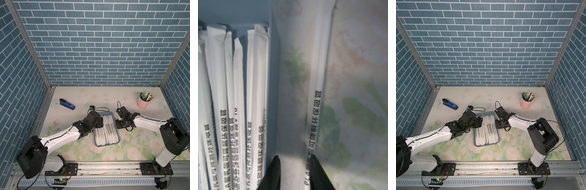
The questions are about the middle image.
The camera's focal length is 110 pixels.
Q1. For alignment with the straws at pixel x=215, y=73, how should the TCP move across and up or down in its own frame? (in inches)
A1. left by 3.1 inches / up by 2.3 inches

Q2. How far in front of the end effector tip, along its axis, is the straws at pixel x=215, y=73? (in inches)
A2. 1.8 inches

